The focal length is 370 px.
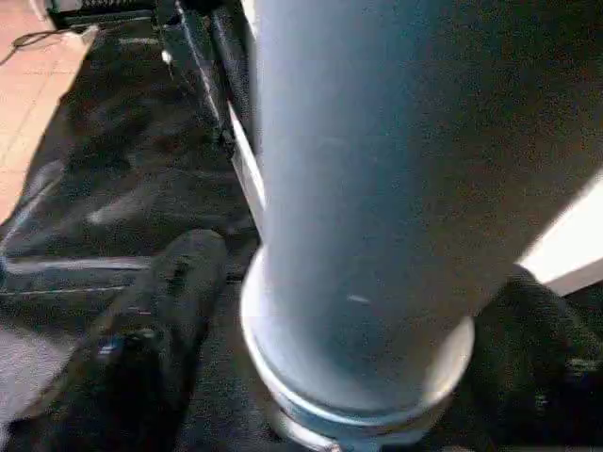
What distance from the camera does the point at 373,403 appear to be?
0.075 metres

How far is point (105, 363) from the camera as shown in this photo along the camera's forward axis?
0.058 metres

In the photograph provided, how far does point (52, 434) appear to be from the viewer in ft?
0.162

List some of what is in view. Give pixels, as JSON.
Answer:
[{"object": "leg", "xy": [378, 188]}]
